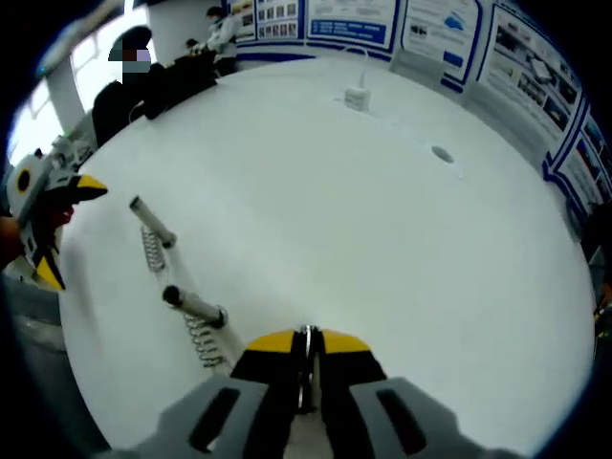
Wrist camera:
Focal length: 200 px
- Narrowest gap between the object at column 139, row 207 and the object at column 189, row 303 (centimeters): 7.5
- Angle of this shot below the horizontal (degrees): 57
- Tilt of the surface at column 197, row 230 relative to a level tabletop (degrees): 0
